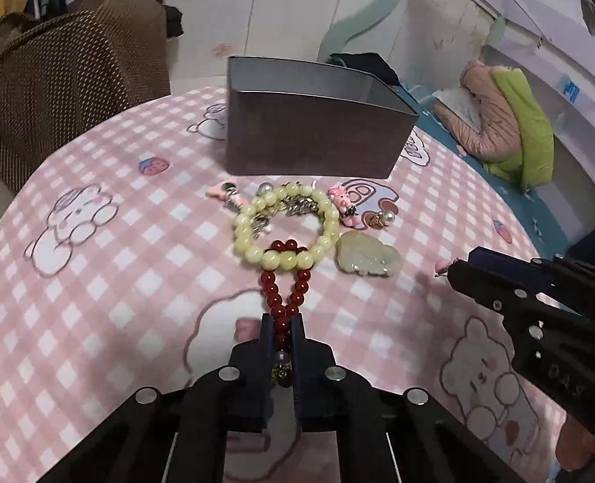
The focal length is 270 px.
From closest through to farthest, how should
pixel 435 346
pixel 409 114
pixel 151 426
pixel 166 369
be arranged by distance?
pixel 151 426, pixel 166 369, pixel 435 346, pixel 409 114

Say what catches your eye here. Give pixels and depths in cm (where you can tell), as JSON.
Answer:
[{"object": "yellow bracelet", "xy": [287, 229]}, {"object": "grey box", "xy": [307, 136], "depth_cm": 17.7}, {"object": "table", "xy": [115, 275], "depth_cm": 12.6}, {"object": "red bracelet", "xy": [281, 295]}]

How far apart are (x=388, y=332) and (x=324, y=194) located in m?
0.097

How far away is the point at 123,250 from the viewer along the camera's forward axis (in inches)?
5.36

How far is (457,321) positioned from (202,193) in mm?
197

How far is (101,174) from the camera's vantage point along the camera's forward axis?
0.169 meters

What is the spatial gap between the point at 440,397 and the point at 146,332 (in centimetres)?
16.5

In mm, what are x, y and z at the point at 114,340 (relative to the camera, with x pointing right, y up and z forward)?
(-92, -49, 105)

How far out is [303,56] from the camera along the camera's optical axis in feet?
3.719

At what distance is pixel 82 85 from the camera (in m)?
0.339

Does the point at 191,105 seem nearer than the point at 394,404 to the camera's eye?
No

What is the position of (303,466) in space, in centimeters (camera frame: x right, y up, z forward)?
(0.4, -10.2, 8.9)

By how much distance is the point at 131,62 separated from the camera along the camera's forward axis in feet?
1.474

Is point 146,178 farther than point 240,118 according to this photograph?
Yes

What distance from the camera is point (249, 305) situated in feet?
0.440

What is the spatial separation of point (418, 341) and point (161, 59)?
0.962 m

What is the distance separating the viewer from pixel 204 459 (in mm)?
39

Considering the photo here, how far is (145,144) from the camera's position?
0.199 meters
